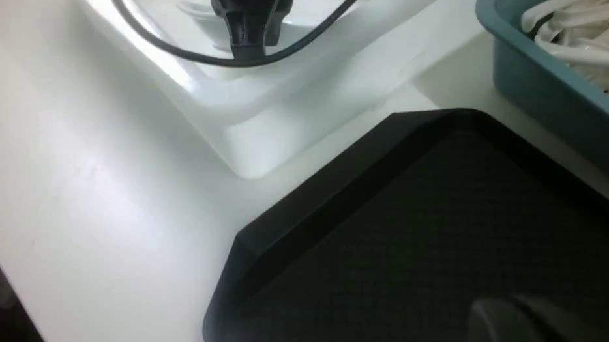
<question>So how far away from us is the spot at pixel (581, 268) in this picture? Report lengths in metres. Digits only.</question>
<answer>0.442</answer>
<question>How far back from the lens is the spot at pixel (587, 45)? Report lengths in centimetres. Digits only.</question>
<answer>47.9</answer>
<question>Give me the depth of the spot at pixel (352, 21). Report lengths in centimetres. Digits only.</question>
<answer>39.9</answer>
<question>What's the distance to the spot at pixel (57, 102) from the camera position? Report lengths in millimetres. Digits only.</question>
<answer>551</answer>
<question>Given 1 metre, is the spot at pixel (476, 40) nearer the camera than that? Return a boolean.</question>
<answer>true</answer>
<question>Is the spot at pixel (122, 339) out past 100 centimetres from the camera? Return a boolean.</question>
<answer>false</answer>
